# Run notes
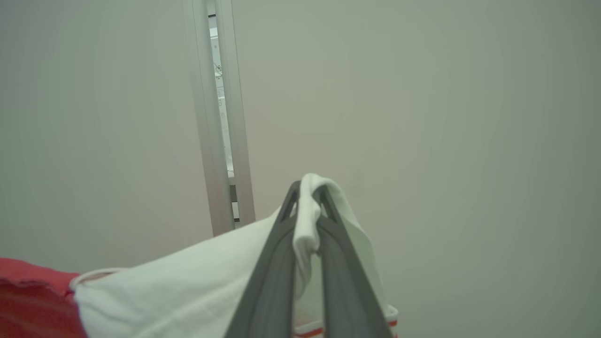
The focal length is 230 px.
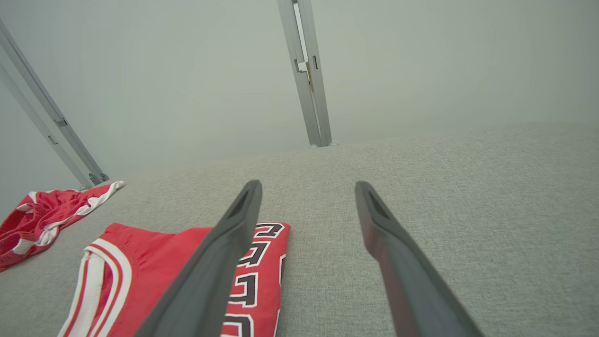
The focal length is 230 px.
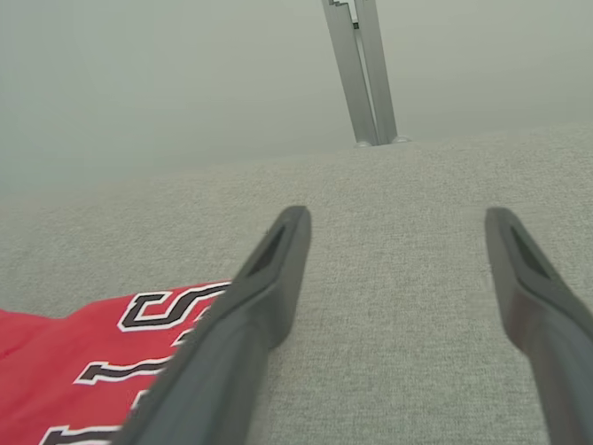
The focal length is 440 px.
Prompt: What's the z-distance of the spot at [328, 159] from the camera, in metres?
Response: 0.44 m

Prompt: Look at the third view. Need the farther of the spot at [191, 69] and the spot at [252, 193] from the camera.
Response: the spot at [191, 69]

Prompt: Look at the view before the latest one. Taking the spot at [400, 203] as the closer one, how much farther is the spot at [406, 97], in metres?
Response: 0.39 m

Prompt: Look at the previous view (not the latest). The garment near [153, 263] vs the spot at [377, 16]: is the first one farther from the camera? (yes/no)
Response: no

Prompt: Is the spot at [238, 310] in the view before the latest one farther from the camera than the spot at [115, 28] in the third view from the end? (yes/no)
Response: no

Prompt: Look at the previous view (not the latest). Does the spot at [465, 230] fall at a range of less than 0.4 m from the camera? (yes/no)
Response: yes

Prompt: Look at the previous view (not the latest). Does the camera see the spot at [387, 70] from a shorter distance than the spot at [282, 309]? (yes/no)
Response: no

